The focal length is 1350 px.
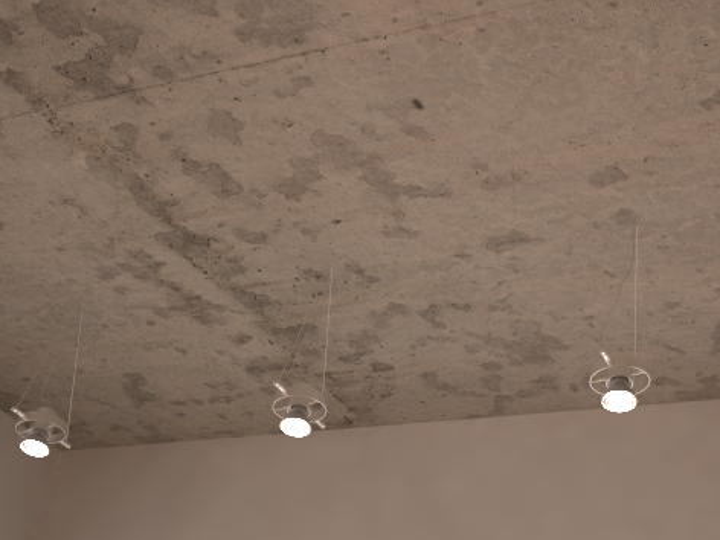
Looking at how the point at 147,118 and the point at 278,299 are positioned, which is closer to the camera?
the point at 147,118

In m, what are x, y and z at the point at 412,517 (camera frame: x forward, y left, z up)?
(3.99, -0.16, -0.74)

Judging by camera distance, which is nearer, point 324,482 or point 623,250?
point 623,250

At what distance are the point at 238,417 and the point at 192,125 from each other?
149cm

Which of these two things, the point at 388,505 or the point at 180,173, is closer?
the point at 180,173

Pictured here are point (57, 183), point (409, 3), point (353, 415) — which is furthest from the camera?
point (353, 415)

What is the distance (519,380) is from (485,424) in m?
0.28

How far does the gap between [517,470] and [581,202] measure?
1.12 meters

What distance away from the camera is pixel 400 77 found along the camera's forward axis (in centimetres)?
283

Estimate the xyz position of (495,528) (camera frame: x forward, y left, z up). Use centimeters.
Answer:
(383, -39, -75)

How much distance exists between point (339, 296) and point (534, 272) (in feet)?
1.85

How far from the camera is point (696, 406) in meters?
3.73

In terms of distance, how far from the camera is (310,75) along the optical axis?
2.88 meters

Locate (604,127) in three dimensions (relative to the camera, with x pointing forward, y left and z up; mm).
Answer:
(2835, -513, 297)

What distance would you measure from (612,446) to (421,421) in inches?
25.6

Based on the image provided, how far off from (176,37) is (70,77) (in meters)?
0.31

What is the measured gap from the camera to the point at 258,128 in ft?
10.1

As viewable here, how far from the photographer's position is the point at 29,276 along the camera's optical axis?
3.84m

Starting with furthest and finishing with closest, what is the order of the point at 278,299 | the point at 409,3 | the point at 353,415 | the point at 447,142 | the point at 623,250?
the point at 353,415
the point at 278,299
the point at 623,250
the point at 447,142
the point at 409,3

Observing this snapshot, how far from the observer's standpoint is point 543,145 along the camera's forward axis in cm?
292

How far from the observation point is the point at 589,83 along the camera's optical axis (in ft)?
8.97

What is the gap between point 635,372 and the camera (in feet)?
9.39

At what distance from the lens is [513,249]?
3.28m
